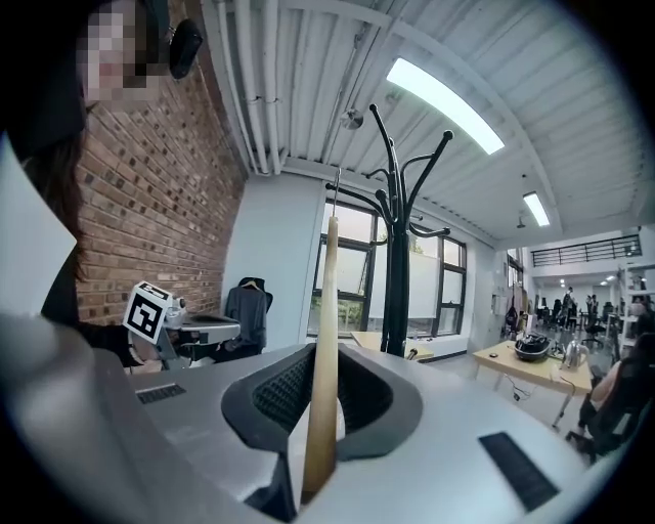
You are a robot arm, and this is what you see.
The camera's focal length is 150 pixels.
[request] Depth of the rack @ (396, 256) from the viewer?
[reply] 0.330 m
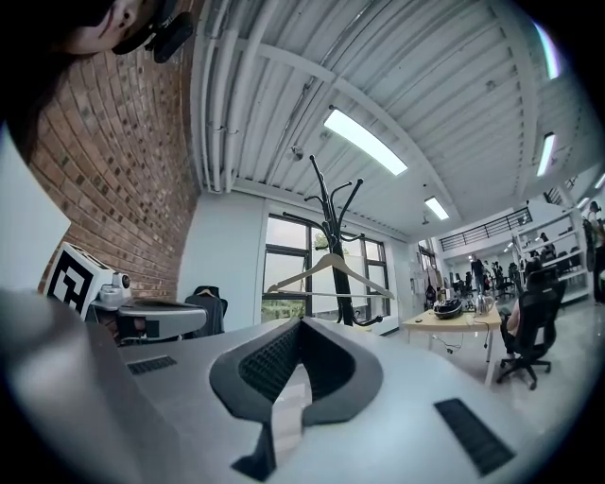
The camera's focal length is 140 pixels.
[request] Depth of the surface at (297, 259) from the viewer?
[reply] 2.677 m
